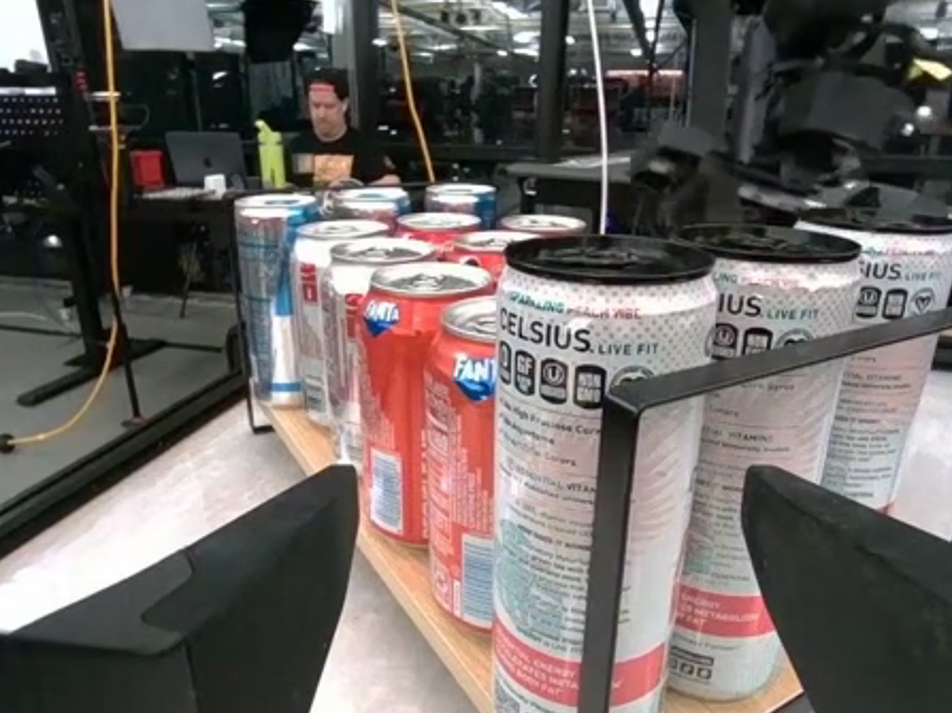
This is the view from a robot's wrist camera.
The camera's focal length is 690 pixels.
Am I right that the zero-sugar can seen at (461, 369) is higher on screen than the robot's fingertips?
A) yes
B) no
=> A
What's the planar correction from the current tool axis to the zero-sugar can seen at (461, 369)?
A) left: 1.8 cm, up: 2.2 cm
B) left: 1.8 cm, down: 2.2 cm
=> B
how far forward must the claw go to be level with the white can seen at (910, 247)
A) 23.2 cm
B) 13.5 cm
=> B
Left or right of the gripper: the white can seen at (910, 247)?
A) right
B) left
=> A
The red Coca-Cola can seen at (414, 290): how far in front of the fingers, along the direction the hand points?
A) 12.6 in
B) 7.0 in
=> B
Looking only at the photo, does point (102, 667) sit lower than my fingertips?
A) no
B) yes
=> B
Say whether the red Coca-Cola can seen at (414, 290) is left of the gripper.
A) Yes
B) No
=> A
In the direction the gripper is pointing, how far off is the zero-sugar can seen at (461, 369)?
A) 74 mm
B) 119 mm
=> B
